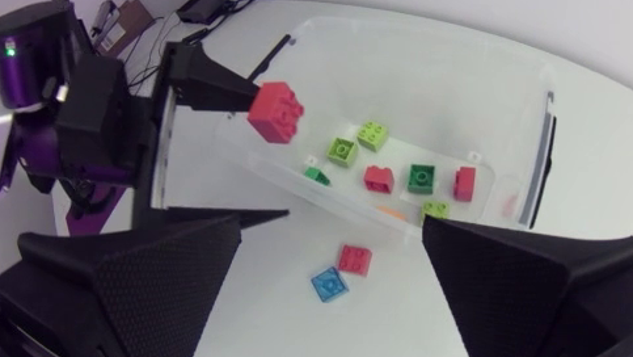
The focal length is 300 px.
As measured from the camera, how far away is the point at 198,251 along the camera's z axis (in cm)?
7.6

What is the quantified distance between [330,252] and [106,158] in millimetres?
291

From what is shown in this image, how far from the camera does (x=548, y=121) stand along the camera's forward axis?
0.571ft

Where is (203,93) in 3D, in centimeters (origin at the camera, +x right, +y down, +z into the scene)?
(-7.9, -5.7, 19.1)

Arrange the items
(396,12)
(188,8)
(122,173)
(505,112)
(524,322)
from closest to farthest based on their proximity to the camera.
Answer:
1. (524,322)
2. (122,173)
3. (505,112)
4. (396,12)
5. (188,8)

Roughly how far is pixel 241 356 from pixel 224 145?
280mm

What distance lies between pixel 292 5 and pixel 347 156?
20.92 inches

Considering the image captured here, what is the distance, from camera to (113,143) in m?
0.130

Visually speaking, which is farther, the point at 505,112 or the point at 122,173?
the point at 505,112

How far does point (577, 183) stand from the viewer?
0.910 ft

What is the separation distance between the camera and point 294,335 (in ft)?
1.102

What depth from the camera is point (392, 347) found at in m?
0.291

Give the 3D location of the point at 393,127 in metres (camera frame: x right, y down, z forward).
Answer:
(0.105, -0.068, 0.391)

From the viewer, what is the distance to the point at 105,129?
4.38 inches

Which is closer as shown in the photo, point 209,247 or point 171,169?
point 209,247

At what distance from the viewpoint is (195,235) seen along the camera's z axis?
0.075m

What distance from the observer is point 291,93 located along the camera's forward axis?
191mm

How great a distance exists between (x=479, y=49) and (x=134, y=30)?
90.10 inches

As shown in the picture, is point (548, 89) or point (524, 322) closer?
point (524, 322)

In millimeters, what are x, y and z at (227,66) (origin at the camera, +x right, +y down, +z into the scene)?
(-217, -263, 657)

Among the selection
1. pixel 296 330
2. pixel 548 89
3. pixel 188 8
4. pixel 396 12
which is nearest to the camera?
pixel 548 89

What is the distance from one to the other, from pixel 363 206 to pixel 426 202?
7.37 inches

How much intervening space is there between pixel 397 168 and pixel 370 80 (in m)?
0.123
